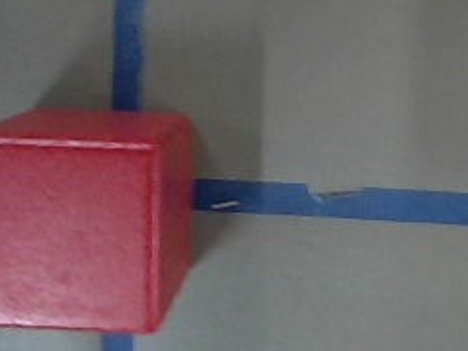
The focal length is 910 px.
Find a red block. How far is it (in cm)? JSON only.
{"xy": [77, 195], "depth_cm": 22.3}
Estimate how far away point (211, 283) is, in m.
0.276
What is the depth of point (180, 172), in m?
0.252
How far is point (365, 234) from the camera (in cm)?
27.3
